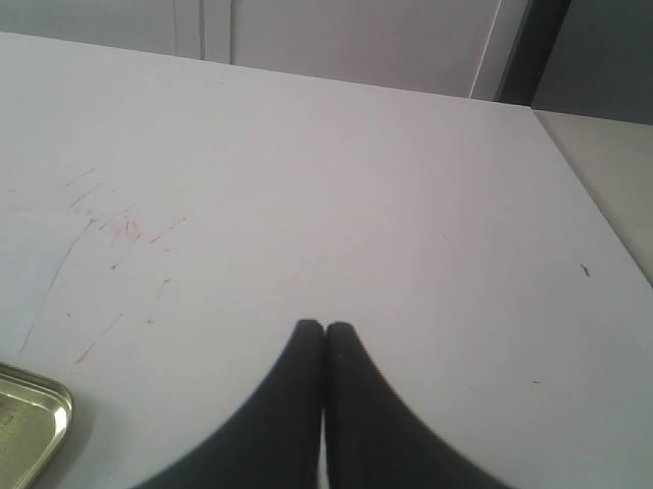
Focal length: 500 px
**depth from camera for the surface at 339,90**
~613 millimeters

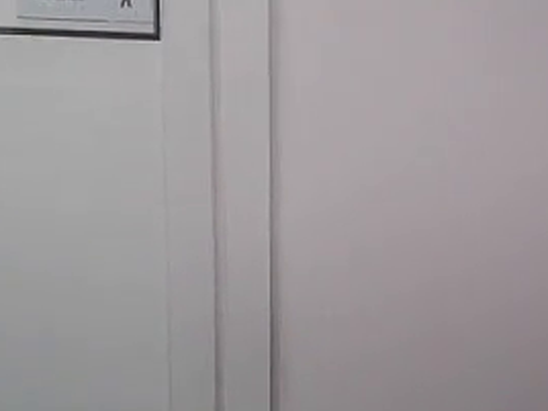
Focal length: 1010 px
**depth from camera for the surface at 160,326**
~1058 millimeters

